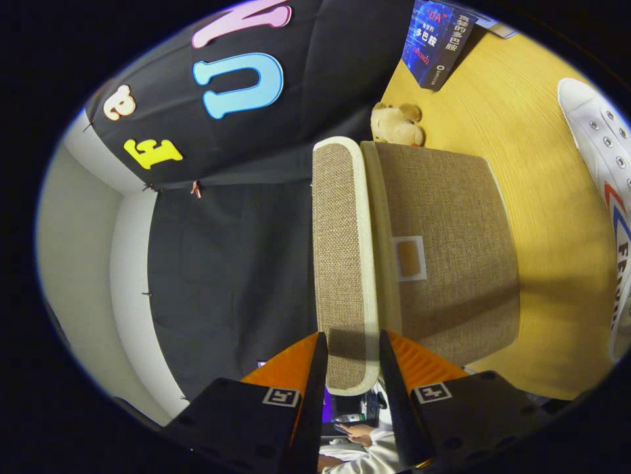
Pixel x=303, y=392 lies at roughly 68 mm from the camera.
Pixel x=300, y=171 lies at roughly 1132 mm from the camera.
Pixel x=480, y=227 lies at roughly 174 mm from the camera.
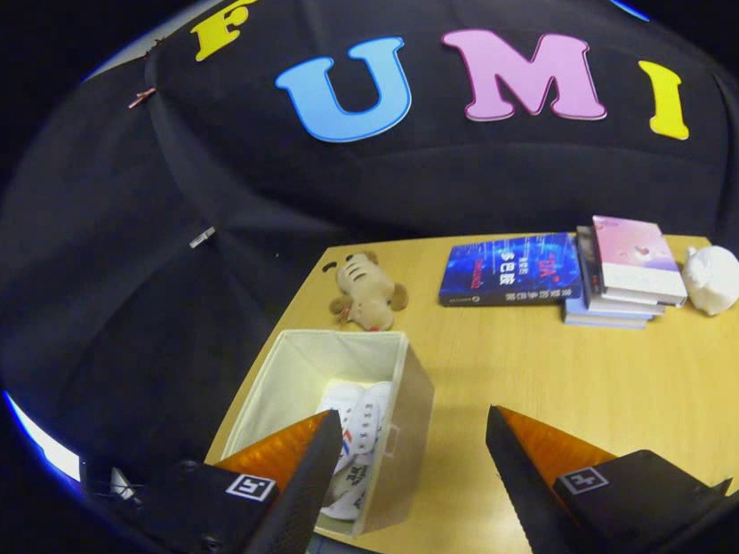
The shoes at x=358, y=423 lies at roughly 407 mm from the camera.
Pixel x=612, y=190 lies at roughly 556 mm from the camera.
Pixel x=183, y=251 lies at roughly 890 mm from the camera.
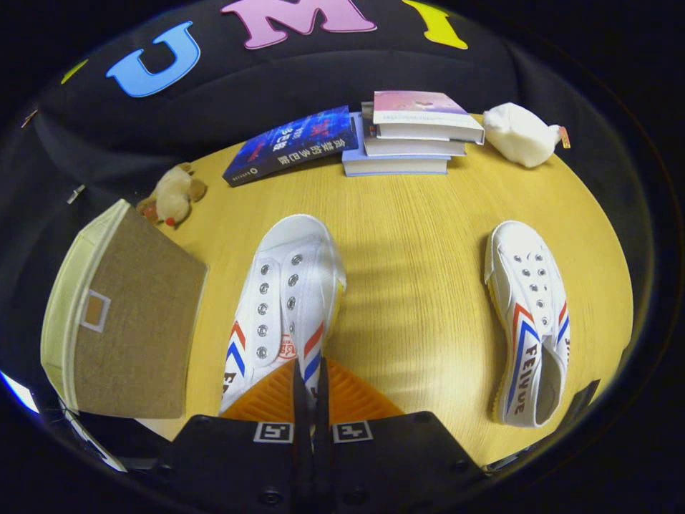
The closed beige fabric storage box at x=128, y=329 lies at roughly 150 mm from the camera.
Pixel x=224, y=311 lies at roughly 266 mm from the camera.
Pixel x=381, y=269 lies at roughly 256 mm from the camera.
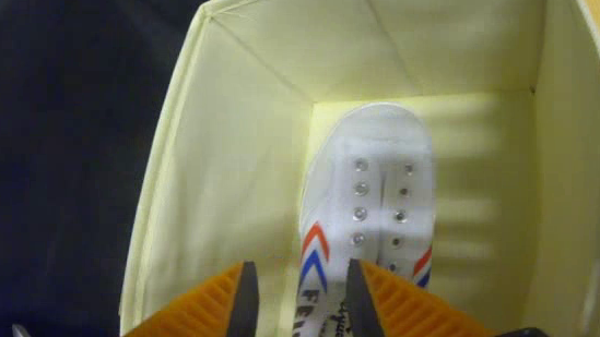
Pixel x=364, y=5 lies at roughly 169 mm from the camera.
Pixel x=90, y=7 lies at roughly 661 mm from the camera.
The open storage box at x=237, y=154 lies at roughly 240 mm from the camera.
